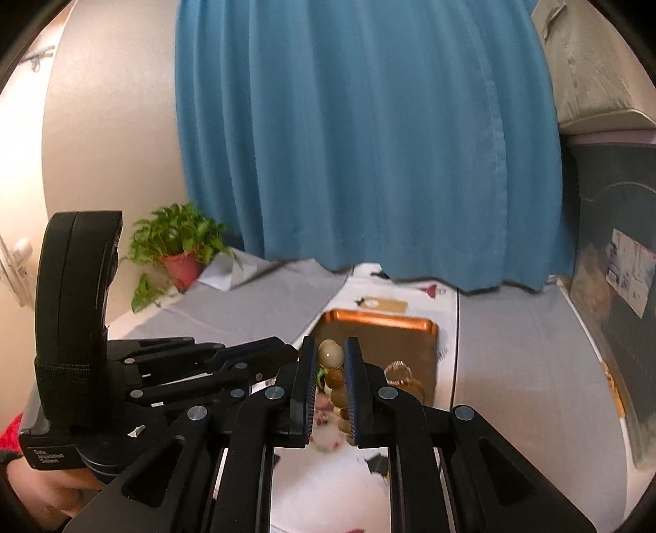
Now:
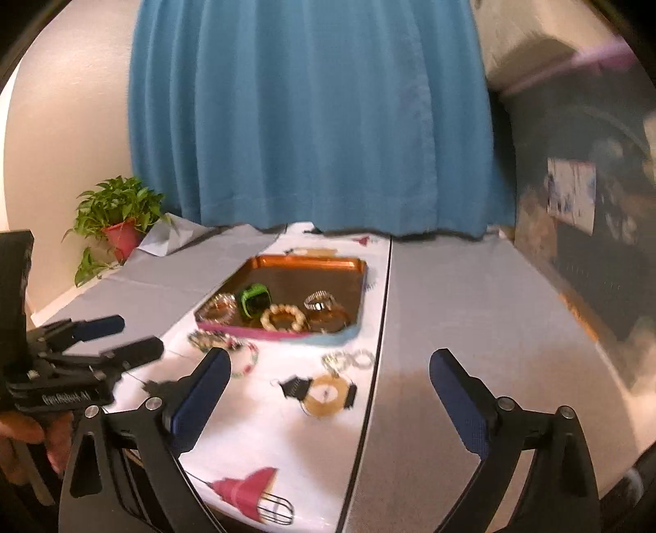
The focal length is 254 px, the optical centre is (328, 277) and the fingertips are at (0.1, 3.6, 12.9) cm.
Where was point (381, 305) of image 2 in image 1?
[452, 379]
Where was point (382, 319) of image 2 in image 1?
[452, 395]
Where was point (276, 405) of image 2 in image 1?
[363, 478]
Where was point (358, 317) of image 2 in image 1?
[433, 395]
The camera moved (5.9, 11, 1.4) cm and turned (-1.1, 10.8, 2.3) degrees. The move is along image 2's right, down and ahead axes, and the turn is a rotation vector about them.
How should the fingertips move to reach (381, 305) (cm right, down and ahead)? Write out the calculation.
Same point in image 1: (452, 379)
Lens distortion: too large to triangulate
Depth ≈ 37.8 cm
Right of the camera = (x − centre x) × depth ÷ focal length = (381 − 328) × 37.8 ÷ 254 = 7.9 cm
Down from the camera = (y − centre y) × depth ÷ focal length = (305 − 277) × 37.8 ÷ 254 = 4.2 cm
Offset = (right, down, depth) − fingertips = (7.9, 4.2, 37.8) − (0.1, 3.6, 12.9) = (7.8, 0.6, 24.9) cm
Would closing now pinch that exact spot? no
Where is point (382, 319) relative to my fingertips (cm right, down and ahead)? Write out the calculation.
Same point in image 1: (452, 395)
Lens distortion: too large to triangulate
Depth ≈ 35.1 cm
Right of the camera ≈ 7.6 cm
Down from the camera ≈ 5.9 cm
Offset = (right, down, depth) − fingertips = (7.6, 5.9, 35.1) − (0.1, 3.6, 12.9) = (7.5, 2.3, 22.2) cm
Would closing now pinch that exact spot? no
